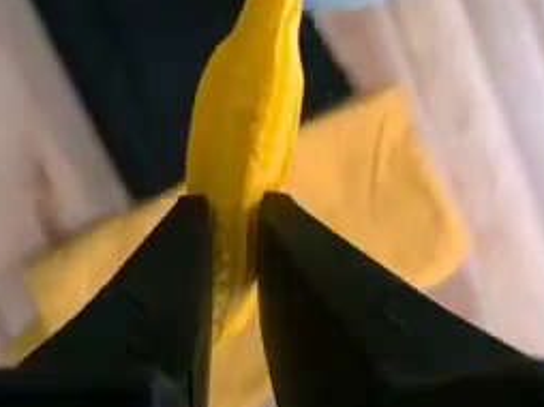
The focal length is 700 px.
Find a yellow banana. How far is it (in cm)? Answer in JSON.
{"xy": [251, 106], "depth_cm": 10.6}
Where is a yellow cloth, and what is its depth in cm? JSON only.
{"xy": [375, 183], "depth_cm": 39.5}
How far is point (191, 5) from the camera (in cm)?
37.6
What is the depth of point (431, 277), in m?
0.398
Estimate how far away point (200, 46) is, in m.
0.375
